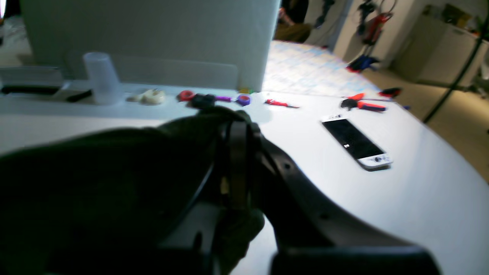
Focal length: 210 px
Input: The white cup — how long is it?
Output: ~0.146 meters
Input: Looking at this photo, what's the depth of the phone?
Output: ~0.627 meters
